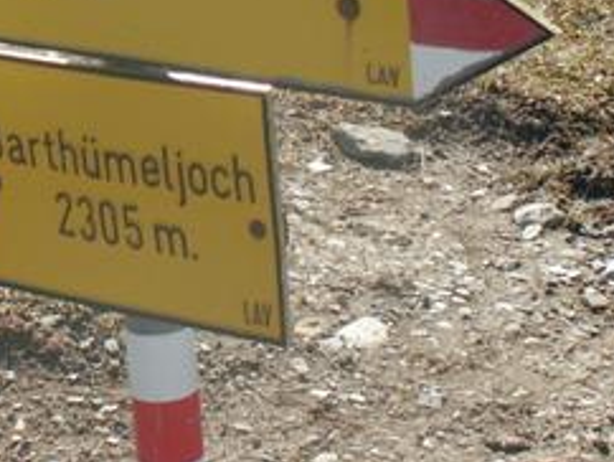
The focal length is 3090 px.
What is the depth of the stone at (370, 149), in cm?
551.3
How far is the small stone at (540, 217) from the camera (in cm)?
520.6
